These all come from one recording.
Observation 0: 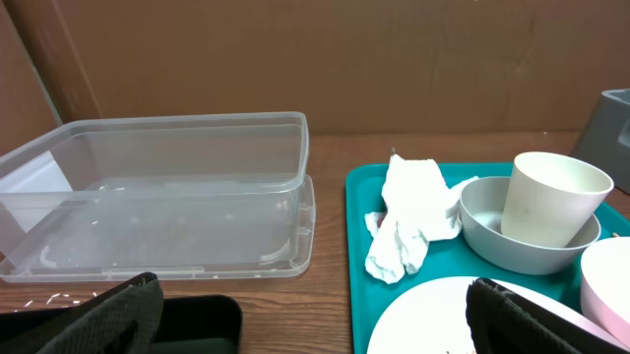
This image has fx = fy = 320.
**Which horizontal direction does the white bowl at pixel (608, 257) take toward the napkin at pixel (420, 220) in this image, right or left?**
Left

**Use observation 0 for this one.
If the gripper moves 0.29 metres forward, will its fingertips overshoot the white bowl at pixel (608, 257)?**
Yes

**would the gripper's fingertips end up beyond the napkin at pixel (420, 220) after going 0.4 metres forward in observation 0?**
Yes

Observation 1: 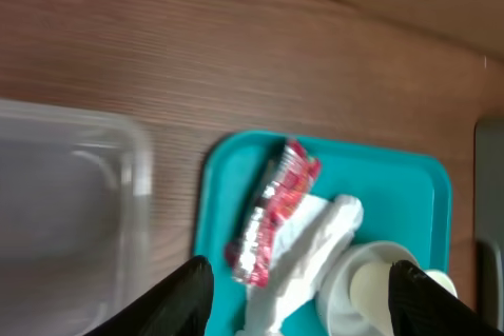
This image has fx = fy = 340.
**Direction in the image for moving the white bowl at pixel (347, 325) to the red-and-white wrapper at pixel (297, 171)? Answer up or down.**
Up

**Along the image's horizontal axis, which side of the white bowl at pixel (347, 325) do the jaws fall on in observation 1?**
Left

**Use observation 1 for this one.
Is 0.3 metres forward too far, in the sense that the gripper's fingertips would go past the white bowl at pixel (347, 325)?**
Yes

